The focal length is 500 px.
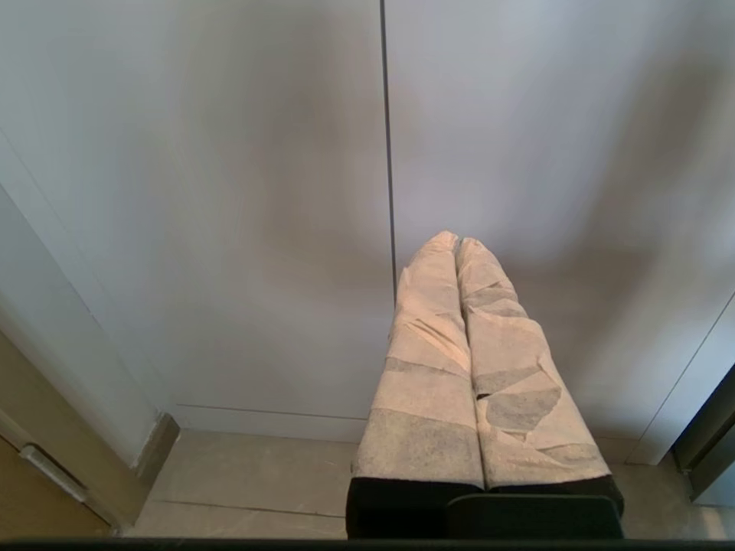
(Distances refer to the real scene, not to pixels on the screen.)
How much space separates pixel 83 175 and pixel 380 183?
363 mm

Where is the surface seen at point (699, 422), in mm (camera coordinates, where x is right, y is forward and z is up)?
(644, 900, -285)

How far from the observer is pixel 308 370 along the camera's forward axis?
0.919 meters

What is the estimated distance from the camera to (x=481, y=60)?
0.472 metres

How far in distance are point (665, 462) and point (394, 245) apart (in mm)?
832

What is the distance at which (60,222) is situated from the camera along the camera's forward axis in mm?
694

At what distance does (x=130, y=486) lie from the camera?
3.277 ft

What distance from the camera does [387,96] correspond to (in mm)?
514

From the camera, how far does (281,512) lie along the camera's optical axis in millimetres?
1033

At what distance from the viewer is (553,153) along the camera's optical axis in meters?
0.531

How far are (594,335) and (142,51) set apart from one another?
0.696 metres

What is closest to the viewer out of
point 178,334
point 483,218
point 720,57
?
point 720,57

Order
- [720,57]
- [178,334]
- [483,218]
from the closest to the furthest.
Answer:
[720,57] < [483,218] < [178,334]

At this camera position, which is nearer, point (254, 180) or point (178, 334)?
point (254, 180)

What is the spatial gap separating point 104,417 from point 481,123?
0.799 metres

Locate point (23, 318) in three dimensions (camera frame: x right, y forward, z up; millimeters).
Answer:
(-457, 697, -58)

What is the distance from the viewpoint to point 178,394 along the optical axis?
1030mm

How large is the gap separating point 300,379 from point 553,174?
60.5cm

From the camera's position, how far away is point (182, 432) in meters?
1.163

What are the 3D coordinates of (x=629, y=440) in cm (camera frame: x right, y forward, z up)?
(53.2, 95.5, -33.5)

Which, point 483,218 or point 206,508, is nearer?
point 483,218

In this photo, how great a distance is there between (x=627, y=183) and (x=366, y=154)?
0.301 metres

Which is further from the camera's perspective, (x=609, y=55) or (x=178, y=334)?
(x=178, y=334)
